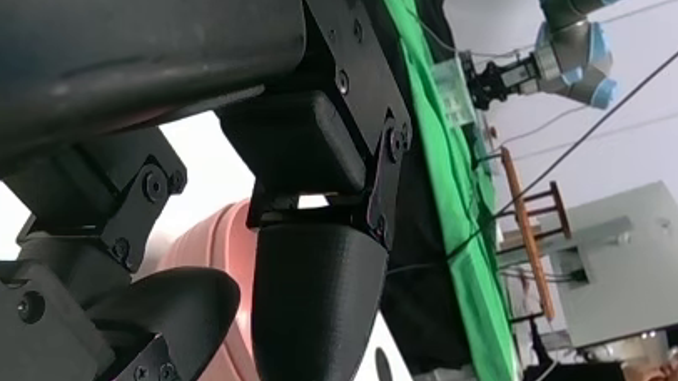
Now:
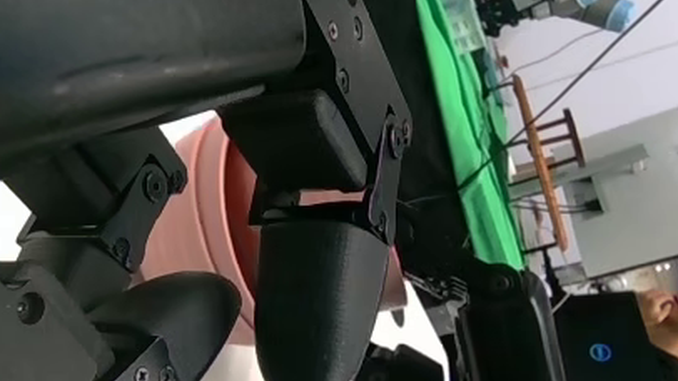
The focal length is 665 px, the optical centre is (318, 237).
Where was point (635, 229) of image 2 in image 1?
[620, 300]
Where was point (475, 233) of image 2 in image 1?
[462, 301]
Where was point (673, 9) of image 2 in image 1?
[655, 87]
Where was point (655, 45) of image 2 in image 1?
[638, 121]
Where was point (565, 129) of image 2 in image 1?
[551, 201]
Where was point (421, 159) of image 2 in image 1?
[412, 228]
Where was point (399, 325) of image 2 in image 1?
out of view
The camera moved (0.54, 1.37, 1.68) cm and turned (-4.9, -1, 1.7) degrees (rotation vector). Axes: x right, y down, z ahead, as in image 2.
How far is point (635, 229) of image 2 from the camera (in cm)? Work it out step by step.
Match in image 1: (620, 300)
Lens distortion: small
With the camera's turn undone = (620, 300) rotated by (4.9, 1, -1.7) degrees = (634, 234)
Shift in y = 234 - 229 = 5 px, too small to triangulate
Depth: about 169.2 cm
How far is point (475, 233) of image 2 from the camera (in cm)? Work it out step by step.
Match in image 1: (462, 301)
Lens distortion: small
With the camera's turn undone = (462, 301) rotated by (4.9, 1, -1.7) degrees = (475, 240)
Shift in y = 240 - 233 = 7 px, too small to triangulate
Depth: about 120.2 cm
